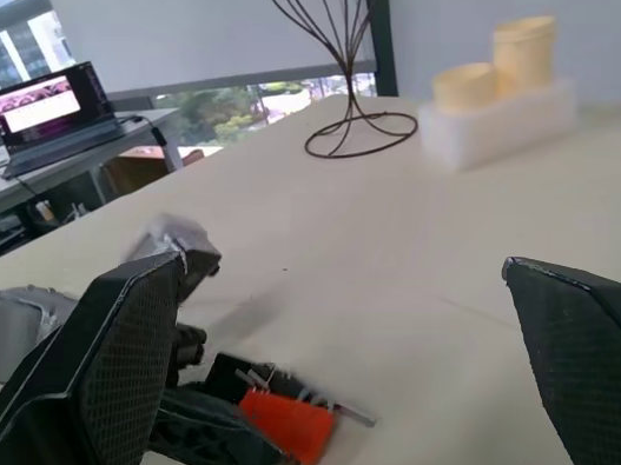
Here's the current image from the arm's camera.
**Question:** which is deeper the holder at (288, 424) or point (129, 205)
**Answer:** Point (129, 205).

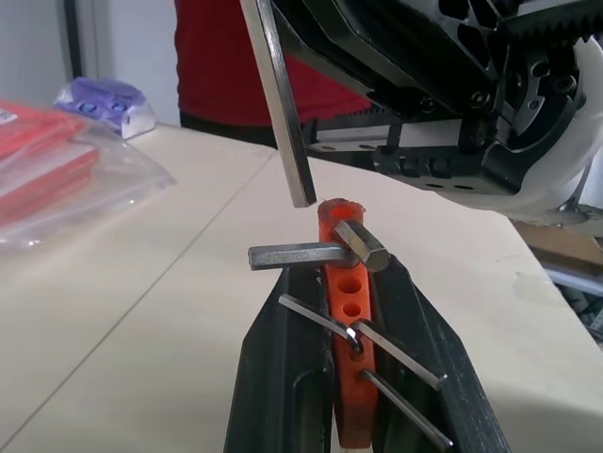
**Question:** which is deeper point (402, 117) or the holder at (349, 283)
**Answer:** Point (402, 117).

